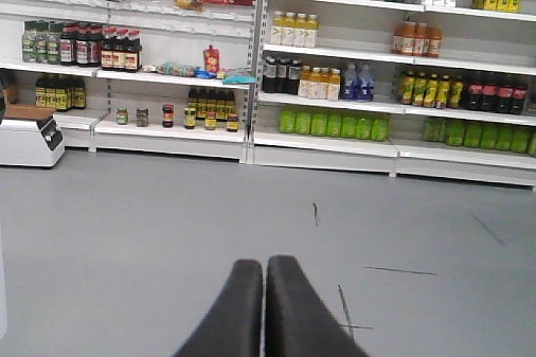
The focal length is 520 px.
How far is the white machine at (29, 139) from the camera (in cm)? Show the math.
Real span ≈ 32.0 cm
Edges: (29, 107), (29, 165)
Span in the image = 165 - 107 = 58 px
Depth = focal length * real span / span in the image = 520 * 32.0 / 58 = 286.9 cm
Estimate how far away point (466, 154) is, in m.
3.249
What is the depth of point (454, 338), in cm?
168.3
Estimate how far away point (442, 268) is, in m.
2.130
